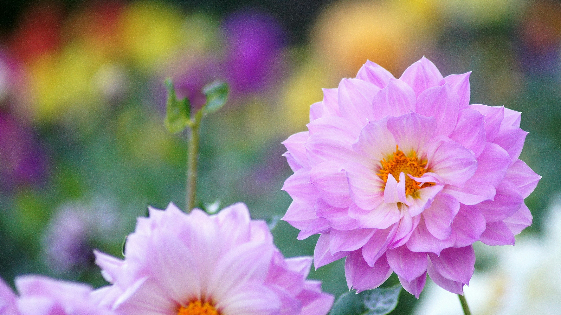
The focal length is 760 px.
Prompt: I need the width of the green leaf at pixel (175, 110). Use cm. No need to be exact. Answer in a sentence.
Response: It measures about 1 cm.

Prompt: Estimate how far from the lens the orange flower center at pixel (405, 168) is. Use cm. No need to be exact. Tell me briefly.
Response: Somewhere near 31 cm.

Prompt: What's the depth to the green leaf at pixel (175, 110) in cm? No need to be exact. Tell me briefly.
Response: 33 cm.

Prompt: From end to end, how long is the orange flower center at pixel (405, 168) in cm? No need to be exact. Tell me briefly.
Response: 2 cm.

